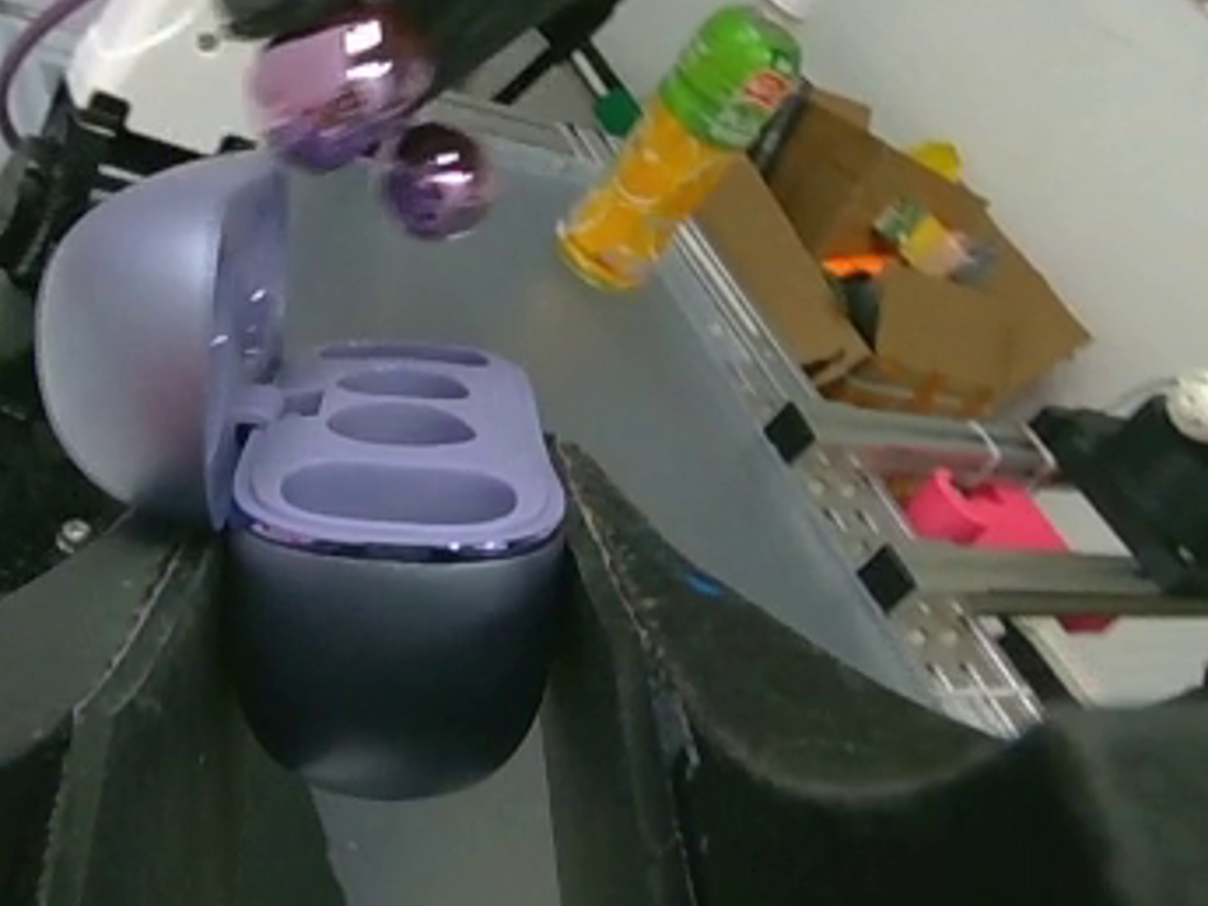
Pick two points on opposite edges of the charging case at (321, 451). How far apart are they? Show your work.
Physical size ≈ 5.3 cm
Edges: (143, 183), (517, 746)
Size in pixels = √((517 − 143)² + (746 − 183)²) = 676 px
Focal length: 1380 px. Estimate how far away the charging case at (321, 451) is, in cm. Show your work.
Depth = focal length × physical size ÷ size in pixels = 1380 × 5.3 ÷ 676 = 10.8 cm
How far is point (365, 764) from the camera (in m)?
0.105
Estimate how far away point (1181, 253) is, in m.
2.061
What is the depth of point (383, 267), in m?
0.761
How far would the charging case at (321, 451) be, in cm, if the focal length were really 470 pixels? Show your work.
Depth = focal length × physical size ÷ size in pixels = 470 × 5.3 ÷ 676 = 3.7 cm
